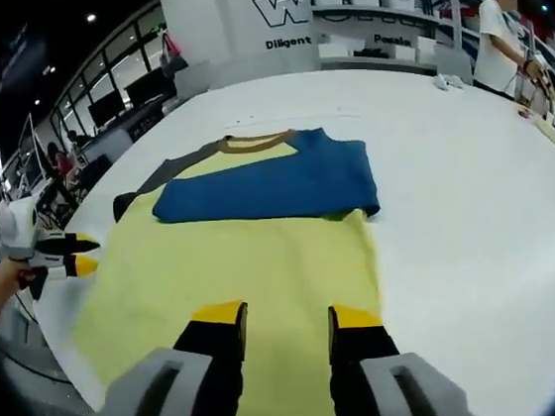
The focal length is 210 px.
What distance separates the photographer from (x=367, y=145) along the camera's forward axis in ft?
0.939

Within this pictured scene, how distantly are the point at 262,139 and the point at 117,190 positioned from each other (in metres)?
0.354

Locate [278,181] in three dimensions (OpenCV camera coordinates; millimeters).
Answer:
(2, -32, 251)

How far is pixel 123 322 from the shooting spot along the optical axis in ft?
0.508

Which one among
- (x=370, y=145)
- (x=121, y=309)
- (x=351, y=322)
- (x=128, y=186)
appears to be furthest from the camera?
(x=128, y=186)

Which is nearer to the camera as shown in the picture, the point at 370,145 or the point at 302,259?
the point at 302,259

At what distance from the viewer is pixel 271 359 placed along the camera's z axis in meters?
0.122

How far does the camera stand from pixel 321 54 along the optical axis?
150.1cm

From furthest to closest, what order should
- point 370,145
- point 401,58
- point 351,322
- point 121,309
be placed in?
point 401,58 > point 370,145 > point 121,309 > point 351,322

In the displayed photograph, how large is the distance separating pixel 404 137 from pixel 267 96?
445 millimetres

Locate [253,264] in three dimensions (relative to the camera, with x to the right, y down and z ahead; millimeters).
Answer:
(-22, 51, 181)

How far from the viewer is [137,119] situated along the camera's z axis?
1.669 metres

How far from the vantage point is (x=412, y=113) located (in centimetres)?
35.2

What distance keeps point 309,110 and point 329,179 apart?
0.268 metres

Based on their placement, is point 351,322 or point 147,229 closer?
point 351,322

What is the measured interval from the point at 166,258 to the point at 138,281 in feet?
0.159

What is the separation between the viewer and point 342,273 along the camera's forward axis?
0.515 ft

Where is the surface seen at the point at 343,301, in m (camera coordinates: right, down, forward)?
(0.050, 0.071, 0.141)

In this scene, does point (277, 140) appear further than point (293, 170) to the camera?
Yes

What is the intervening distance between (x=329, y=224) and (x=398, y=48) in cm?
230.6

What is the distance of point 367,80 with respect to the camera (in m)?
0.580

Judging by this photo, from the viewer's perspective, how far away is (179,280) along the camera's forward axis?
183 mm
